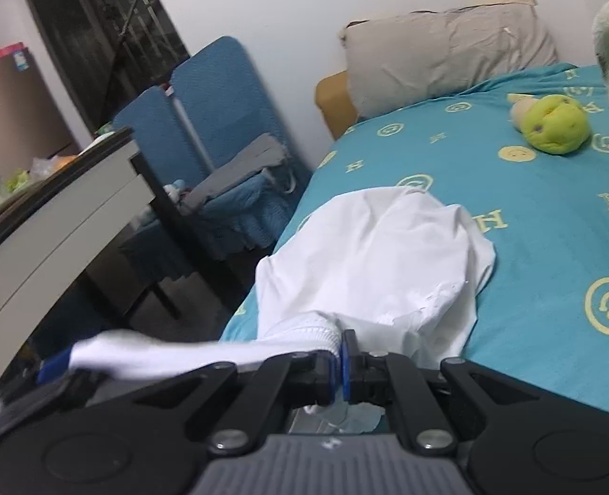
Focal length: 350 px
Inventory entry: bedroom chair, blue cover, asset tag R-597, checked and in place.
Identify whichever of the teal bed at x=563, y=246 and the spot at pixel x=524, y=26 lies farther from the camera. The spot at pixel x=524, y=26.
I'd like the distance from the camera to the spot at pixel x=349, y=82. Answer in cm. 105.6 cm.
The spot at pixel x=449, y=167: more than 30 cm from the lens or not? Yep.
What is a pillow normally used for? Resting your head on while sleeping
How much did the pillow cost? The photo can't show what the pillow cost.
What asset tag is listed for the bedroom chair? R-597
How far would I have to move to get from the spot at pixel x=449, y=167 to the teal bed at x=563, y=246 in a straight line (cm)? 30.2 cm.
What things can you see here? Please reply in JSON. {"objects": ["bed with patterned sheet", "pillow", "white cloth", "chairs with blue covers", "grey cloth on a chair", "table", "yellow-green soft toy", "black gripper"]}
